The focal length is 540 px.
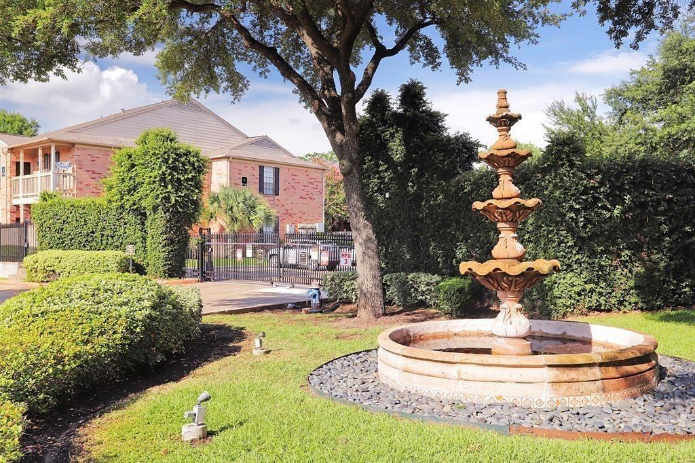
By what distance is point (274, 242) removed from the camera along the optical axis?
19797 millimetres

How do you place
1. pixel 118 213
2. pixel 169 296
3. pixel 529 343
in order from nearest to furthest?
pixel 529 343, pixel 169 296, pixel 118 213

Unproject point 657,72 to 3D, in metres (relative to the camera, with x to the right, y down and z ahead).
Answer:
(16.67, -8.56, 29.05)

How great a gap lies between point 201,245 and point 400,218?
9.28m

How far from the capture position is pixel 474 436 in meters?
4.50

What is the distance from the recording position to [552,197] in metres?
11.2

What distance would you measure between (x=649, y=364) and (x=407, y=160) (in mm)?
9088

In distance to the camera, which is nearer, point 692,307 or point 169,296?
point 169,296

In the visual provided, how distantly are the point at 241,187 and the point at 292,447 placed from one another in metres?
29.0

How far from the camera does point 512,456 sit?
407cm

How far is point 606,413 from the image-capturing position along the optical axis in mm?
5086

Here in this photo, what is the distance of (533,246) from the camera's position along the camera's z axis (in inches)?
457

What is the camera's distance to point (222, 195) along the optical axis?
28.9 metres

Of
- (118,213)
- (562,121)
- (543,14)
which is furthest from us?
(562,121)

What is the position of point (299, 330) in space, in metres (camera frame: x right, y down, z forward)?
(-0.92, 1.91, 10.35)

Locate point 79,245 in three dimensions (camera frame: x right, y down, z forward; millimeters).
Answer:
(-10606, 550, 21328)

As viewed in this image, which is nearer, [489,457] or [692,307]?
[489,457]

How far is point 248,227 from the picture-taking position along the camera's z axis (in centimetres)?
2873

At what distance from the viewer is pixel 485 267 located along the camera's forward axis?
6.14 m

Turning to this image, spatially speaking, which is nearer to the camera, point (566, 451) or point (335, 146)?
point (566, 451)

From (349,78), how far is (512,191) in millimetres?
6447

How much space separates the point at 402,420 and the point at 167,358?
4.61 meters

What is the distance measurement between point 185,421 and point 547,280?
27.8 feet
